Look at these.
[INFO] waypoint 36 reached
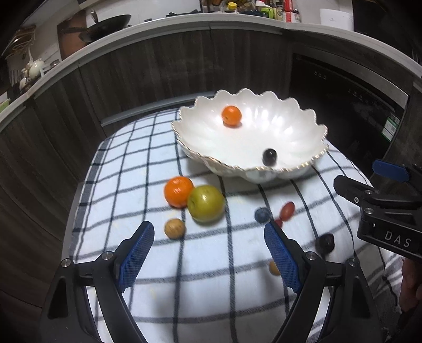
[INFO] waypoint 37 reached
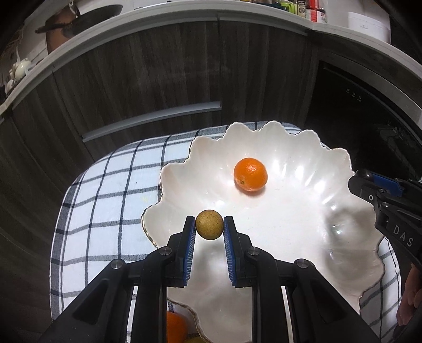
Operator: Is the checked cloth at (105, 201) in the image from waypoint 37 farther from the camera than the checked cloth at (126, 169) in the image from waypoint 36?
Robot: no
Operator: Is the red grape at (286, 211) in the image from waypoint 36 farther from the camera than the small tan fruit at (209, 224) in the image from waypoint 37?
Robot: yes
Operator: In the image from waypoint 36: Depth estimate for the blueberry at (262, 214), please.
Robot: 201 mm
